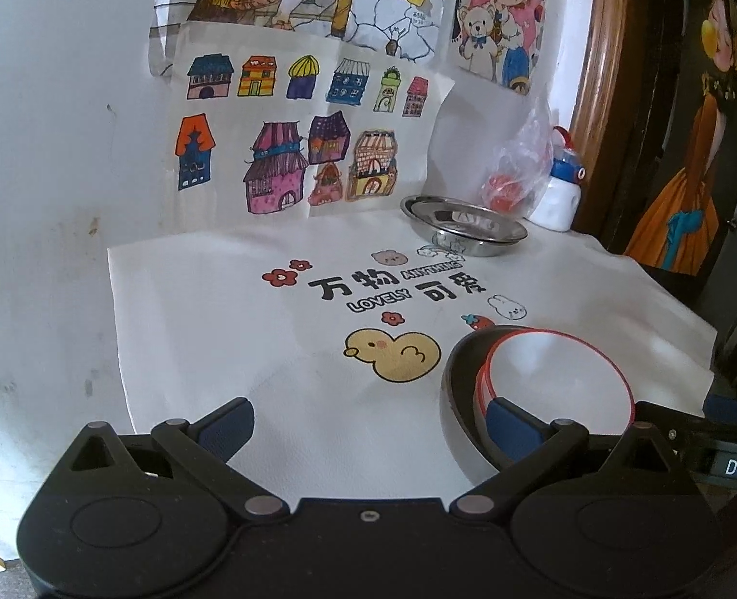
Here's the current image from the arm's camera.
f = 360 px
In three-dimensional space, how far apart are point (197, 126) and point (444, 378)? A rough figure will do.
34 cm
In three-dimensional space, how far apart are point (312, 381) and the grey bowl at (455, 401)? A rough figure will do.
10 cm
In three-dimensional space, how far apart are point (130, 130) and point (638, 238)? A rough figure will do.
116 cm
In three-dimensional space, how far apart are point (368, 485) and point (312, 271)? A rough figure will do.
22 cm
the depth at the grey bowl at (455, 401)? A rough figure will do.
Estimated at 16 cm.
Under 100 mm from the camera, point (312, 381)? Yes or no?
No.
